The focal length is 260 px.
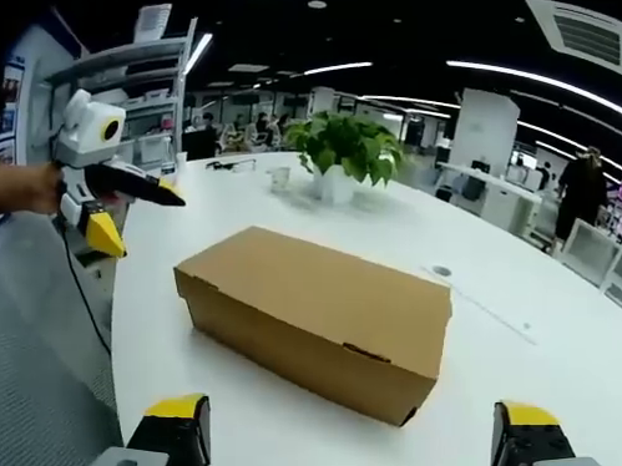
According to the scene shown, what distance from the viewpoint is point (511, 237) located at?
0.789 meters

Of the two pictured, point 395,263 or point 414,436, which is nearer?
point 414,436

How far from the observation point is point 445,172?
14.189ft

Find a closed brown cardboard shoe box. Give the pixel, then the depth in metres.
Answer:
(313, 314), 0.224 metres

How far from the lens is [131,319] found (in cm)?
31.8

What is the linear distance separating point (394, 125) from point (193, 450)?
661.2 cm

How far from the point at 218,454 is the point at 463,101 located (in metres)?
6.185

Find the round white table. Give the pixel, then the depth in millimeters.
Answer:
[550,370], 239 millimeters

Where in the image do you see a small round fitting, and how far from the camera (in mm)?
(440,272), 496 mm

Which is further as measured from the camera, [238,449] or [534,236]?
[534,236]

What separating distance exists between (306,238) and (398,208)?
42.2 centimetres

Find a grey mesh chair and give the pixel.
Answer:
(14,370)

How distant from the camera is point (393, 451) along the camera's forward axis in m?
0.175

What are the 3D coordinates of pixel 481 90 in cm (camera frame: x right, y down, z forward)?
(333.1, -322.1, 410.2)

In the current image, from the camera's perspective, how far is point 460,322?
0.353 metres

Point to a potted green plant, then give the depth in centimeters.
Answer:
(344, 152), 72.7 centimeters

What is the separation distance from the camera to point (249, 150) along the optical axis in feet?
18.836

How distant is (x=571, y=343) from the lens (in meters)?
0.285

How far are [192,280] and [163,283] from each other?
18.8 centimetres

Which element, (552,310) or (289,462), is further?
(552,310)

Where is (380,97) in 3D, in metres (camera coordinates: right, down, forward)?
(1.546, -3.385, 5.710)

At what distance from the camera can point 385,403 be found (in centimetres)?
19.3
